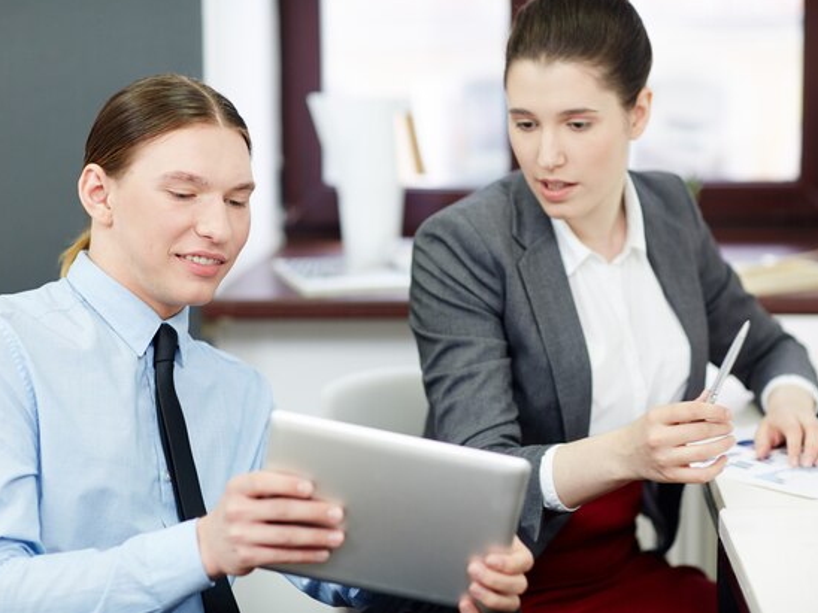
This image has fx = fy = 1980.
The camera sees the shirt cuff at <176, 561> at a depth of 1.8 metres.
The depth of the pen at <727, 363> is 2.1 metres.
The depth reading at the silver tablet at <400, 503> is 1.8 metres.
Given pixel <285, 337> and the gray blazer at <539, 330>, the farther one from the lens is pixel <285, 337>.
